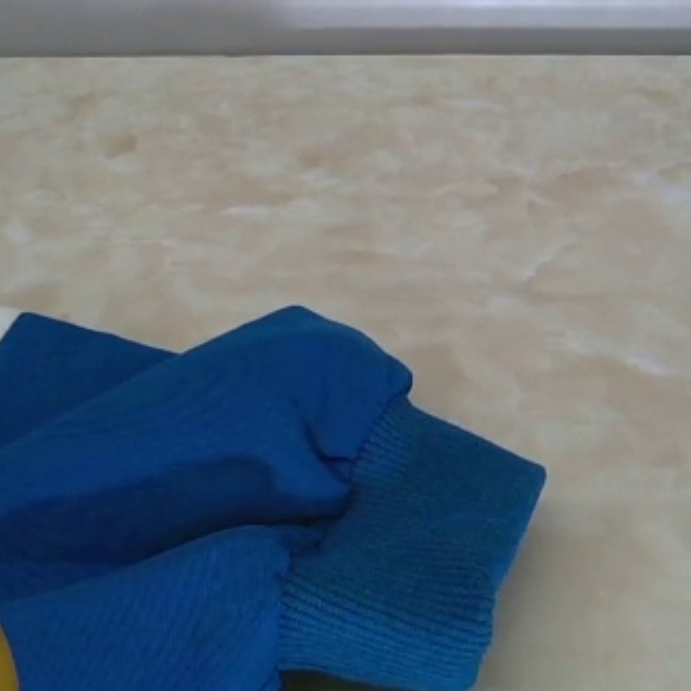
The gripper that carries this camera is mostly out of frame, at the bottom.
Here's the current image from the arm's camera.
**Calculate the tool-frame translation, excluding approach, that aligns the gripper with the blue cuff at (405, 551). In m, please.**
left: 0.005 meters / down: 0.040 meters

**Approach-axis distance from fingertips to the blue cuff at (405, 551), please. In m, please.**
0.068 meters

